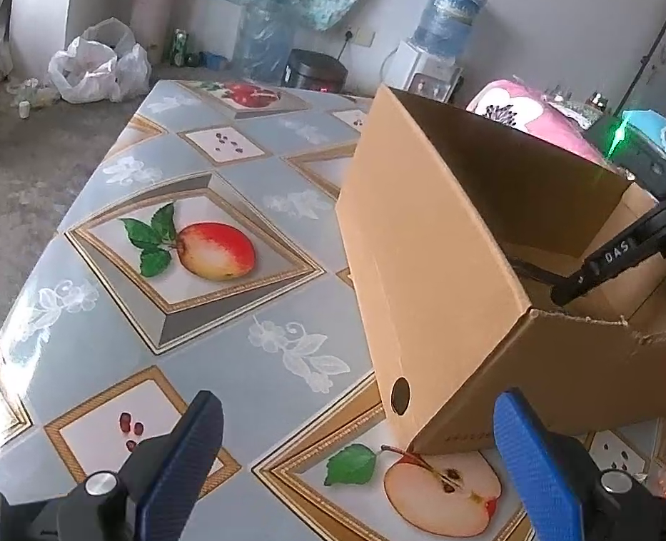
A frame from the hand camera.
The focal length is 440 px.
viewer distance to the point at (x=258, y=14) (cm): 173
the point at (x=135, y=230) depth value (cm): 27
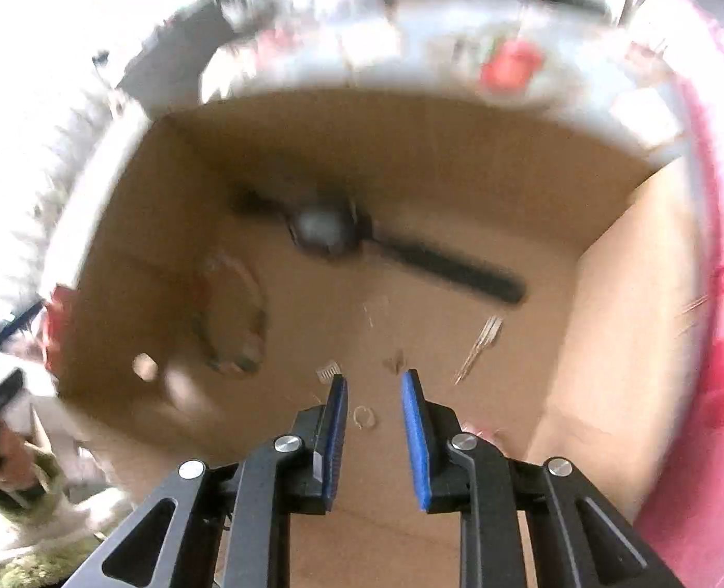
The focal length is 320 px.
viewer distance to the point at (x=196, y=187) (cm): 23
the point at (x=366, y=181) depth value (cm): 21
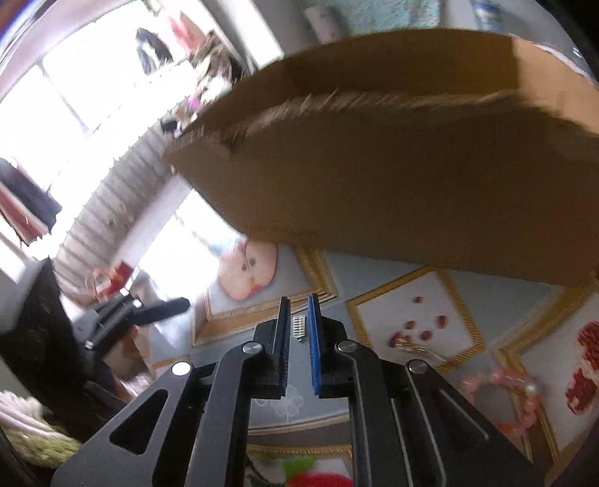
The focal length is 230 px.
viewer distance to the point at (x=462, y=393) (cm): 8
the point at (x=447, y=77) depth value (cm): 16
